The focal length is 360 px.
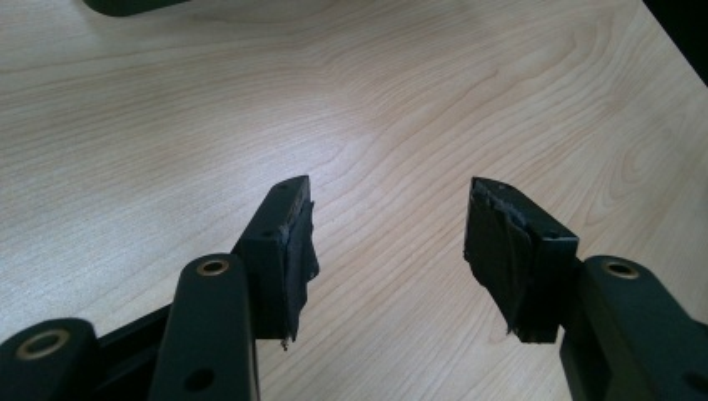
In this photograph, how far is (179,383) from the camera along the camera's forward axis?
0.156 ft

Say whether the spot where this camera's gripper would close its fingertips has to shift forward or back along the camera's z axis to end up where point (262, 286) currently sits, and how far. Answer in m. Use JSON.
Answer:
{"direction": "back", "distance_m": 0.036}

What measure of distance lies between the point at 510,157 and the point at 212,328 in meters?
0.23

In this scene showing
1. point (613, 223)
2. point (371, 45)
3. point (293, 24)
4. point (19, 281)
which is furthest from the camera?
point (613, 223)

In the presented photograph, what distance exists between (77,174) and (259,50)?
0.10 meters

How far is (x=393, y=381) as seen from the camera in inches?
6.45

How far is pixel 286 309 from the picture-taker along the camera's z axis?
0.08 meters

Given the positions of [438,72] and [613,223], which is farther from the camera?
[613,223]

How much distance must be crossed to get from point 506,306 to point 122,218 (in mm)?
140

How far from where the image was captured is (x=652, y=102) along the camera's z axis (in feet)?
1.20

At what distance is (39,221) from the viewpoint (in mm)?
131

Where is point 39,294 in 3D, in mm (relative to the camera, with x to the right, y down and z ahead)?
(-109, 32, 124)

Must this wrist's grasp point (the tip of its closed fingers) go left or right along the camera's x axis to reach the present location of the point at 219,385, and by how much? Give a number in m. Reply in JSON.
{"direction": "left", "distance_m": 0.027}

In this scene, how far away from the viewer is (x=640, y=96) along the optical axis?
36.1 centimetres

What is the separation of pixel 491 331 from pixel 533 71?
8.50 inches

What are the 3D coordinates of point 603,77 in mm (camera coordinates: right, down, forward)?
(236, -117, 341)

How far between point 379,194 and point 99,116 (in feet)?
0.43

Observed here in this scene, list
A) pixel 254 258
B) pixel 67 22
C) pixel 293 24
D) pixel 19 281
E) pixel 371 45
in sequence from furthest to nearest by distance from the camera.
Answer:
1. pixel 371 45
2. pixel 293 24
3. pixel 67 22
4. pixel 19 281
5. pixel 254 258

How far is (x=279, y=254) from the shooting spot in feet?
0.24

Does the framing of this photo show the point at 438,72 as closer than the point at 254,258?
No

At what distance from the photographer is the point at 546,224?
0.07m

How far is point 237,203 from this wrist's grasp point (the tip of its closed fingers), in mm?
80

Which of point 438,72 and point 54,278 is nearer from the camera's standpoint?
point 54,278

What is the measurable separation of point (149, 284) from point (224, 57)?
11.5cm

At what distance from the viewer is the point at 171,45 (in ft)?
0.57

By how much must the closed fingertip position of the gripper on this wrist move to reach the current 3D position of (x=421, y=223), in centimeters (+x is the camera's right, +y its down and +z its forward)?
(2.7, 1.0, 8.8)

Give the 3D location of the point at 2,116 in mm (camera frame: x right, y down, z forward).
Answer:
(-134, -32, 137)
